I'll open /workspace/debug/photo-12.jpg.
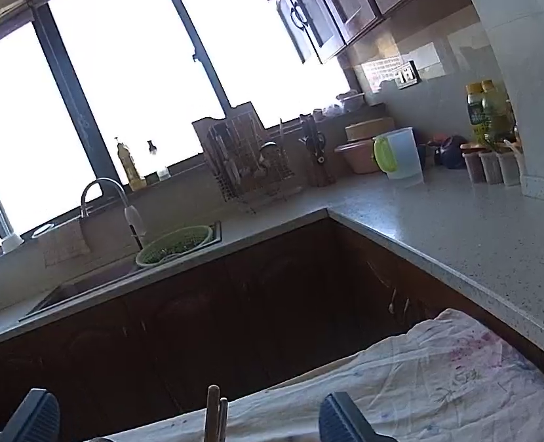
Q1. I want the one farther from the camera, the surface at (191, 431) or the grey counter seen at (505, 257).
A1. the grey counter seen at (505, 257)

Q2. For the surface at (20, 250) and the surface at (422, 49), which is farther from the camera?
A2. the surface at (20, 250)

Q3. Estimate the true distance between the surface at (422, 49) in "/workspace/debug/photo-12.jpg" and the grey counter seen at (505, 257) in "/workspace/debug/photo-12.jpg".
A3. 1.01 m

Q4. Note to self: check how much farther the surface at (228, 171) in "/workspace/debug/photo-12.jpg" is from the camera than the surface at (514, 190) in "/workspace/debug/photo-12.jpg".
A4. 0.77 m

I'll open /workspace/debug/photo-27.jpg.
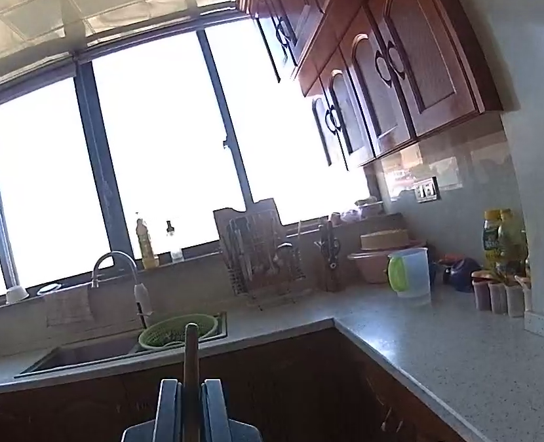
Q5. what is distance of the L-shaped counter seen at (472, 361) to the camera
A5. 0.68 m

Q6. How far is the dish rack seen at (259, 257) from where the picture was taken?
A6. 1.59 m

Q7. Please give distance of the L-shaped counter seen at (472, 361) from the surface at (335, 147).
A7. 1.19 m

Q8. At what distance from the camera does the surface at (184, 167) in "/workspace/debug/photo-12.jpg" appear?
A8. 1.83 m

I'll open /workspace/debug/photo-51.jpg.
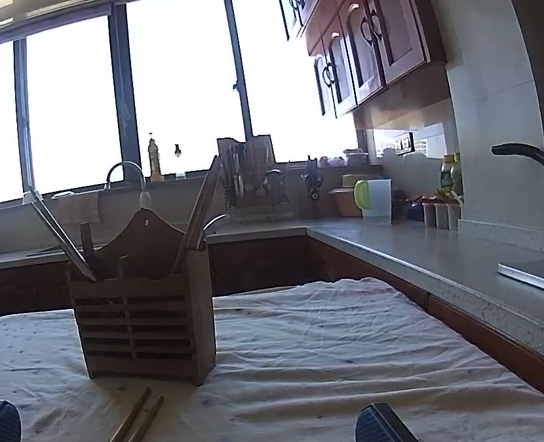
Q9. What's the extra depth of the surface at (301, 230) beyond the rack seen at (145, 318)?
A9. 1.14 m

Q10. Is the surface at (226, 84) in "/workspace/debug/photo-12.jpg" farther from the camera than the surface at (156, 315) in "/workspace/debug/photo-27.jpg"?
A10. yes

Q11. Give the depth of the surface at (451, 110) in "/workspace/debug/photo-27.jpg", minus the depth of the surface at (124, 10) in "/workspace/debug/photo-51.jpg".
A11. -1.29 m

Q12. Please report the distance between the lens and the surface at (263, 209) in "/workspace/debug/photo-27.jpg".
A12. 1.74 m

